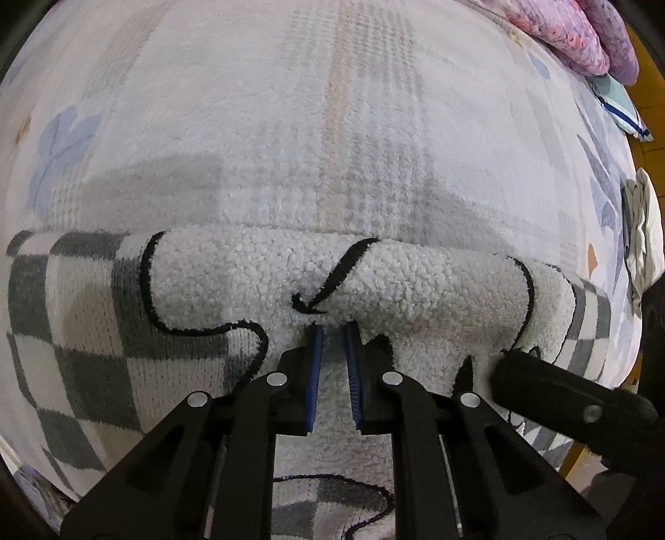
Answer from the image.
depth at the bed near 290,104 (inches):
4.3
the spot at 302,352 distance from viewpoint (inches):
3.7
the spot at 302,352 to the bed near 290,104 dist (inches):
4.6
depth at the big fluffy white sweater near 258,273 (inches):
4.2
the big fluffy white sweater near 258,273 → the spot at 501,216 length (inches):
6.0
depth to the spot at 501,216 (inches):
5.5
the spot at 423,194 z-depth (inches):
4.9
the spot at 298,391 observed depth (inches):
2.9
